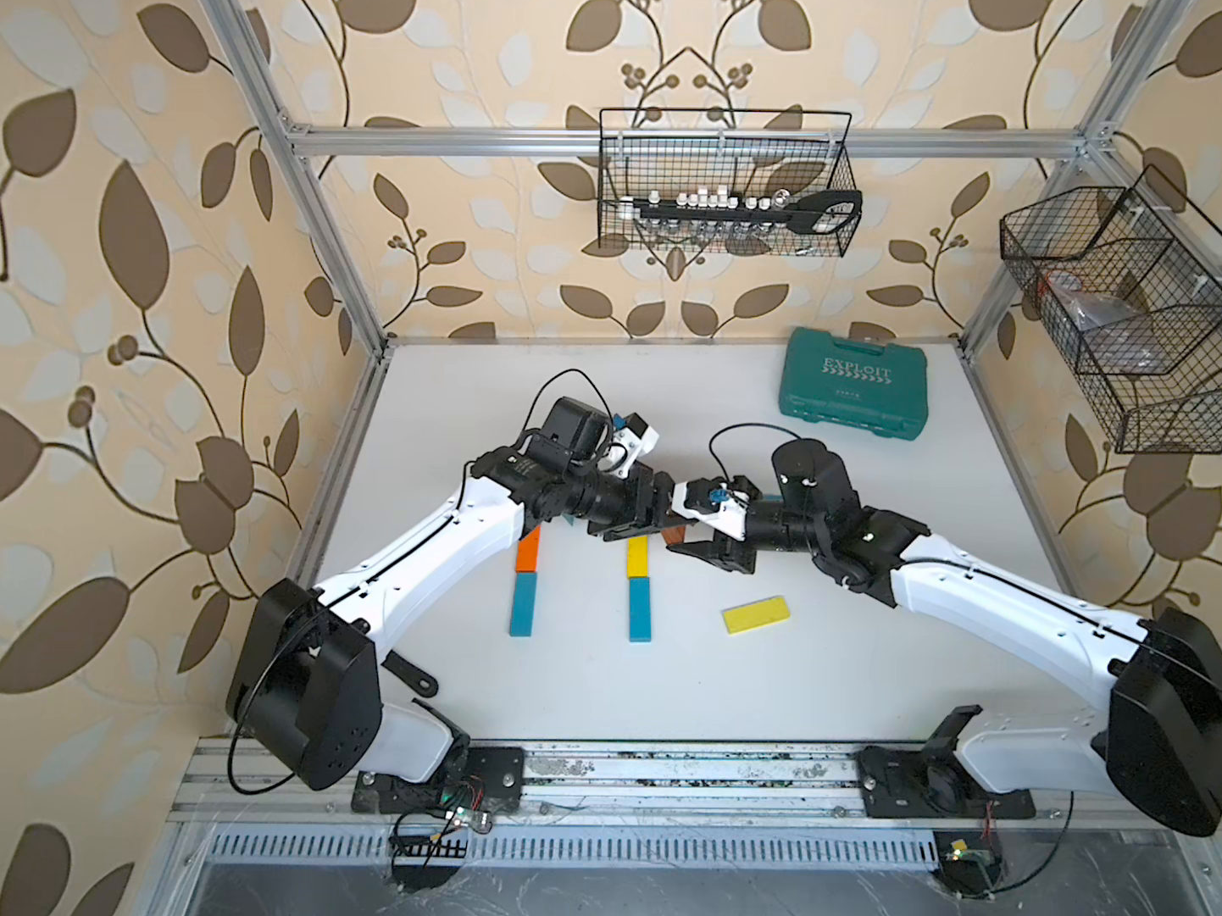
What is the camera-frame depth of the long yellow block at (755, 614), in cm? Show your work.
Opposite edges: (723, 623), (787, 606)
Physical size ≈ 9.6 cm
Apparent size = √((787 - 723)² + (623 - 606)²) = 66 px
Focal length ≈ 620 px
Distance from the camera = focal length · physical size / apparent size = 620 · 9.6 / 66 = 90.2 cm
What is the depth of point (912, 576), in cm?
55.3
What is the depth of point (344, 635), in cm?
42.6
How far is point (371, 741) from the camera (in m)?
0.466
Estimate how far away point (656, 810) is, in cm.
74.2
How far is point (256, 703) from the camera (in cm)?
44.6
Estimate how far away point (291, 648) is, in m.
0.468
